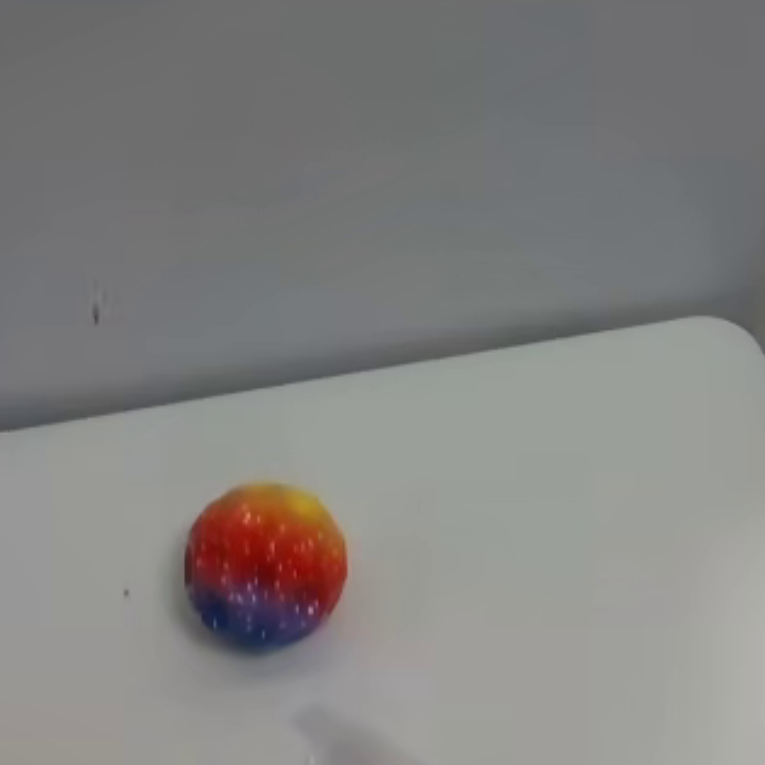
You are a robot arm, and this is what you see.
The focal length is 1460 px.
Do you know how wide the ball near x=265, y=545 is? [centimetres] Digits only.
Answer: 6.5
